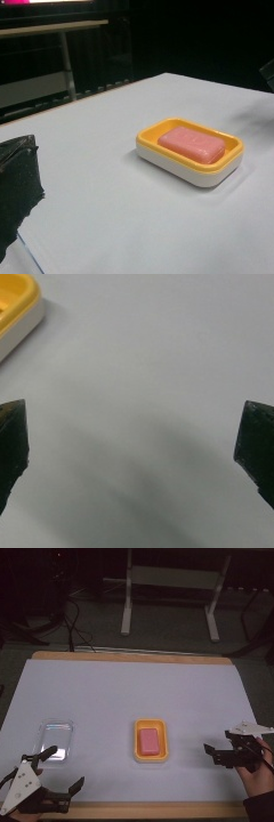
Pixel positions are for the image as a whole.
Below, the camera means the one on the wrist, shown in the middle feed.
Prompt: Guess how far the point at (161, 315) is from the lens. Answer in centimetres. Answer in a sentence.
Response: Along the camera's viewing axis, the point at (161, 315) is 24.3cm out.

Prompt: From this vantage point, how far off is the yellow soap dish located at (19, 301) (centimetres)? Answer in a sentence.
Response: The yellow soap dish located at (19, 301) has a depth from the camera of 18.8cm.

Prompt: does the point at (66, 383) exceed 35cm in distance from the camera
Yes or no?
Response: no

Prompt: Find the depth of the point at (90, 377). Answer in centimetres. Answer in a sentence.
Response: Relative to the camera, the point at (90, 377) sits at a depth of 20.6cm.

